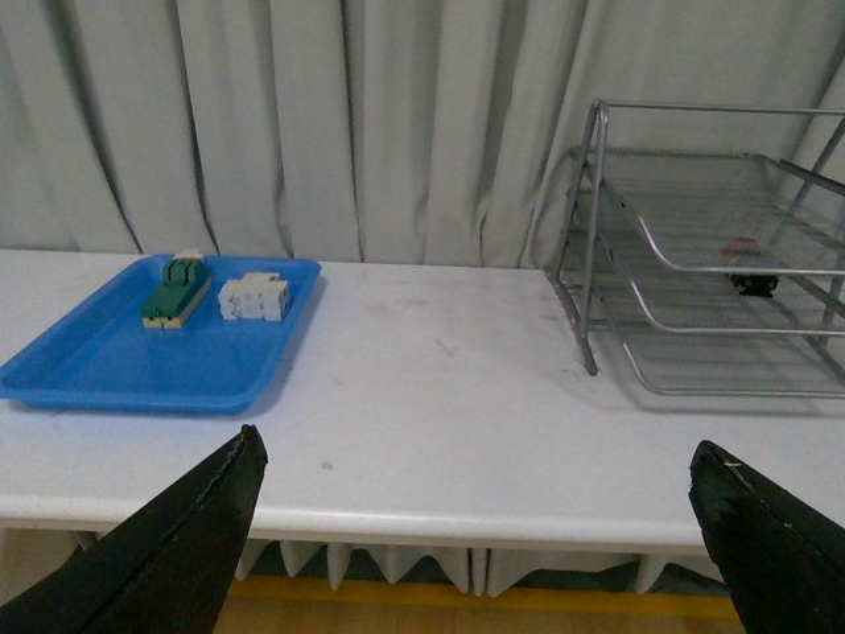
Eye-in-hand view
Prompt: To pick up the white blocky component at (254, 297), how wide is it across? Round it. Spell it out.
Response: nine centimetres

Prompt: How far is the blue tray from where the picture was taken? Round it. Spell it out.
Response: fifty-eight centimetres

